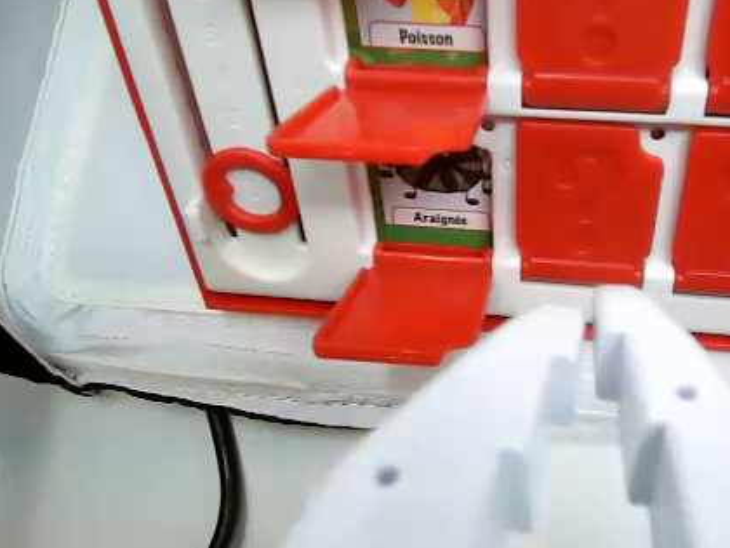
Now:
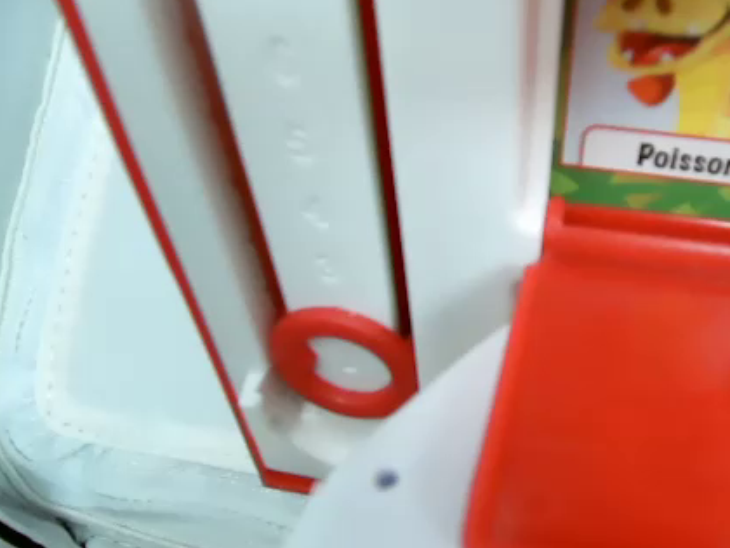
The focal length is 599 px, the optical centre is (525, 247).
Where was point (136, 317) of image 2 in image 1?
[114, 216]
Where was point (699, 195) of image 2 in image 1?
[436, 58]
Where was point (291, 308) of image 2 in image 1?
[214, 151]
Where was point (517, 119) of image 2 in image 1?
[319, 8]
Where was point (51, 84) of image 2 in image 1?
[47, 63]
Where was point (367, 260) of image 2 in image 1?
[257, 110]
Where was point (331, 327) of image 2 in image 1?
[239, 161]
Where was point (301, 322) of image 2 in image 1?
[221, 160]
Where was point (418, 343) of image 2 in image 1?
[293, 165]
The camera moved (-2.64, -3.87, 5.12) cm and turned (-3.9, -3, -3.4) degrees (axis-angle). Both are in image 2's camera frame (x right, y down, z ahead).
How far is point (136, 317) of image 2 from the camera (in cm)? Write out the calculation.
Same point in image 1: (114, 216)
Lens distortion: small
With the camera's turn undone = (114, 216) rotated by (3.9, 3, 3.4) degrees = (160, 154)
Shift in y = 154 - 317 = -163 px
Pixels from centre = 154 - 247 = -93 px
Depth = (focal length * move down - pixels from centre * move ahead) / shift = (599 * (-3.87) - (-93) * 5.12) / (-163) = (-2318.13 - (-476.16)) / (-163) = -1841.97 / (-163) = 11.3 cm
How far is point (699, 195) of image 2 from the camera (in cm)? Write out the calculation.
Same point in image 1: (436, 58)
Lens distortion: small
With the camera's turn undone = (436, 58) rotated by (3.9, 3, 3.4) degrees = (479, 9)
Shift in x = 479 - 699 = -220 px
Pixels from centre = 479 - 525 = -46 px
Depth = (focal length * move right - pixels from centre * move ahead) / shift = (599 * (-2.64) - (-46) * 5.12) / (-220) = (-1581.36 - (-235.52)) / (-220) = -1345.84 / (-220) = 6.1 cm
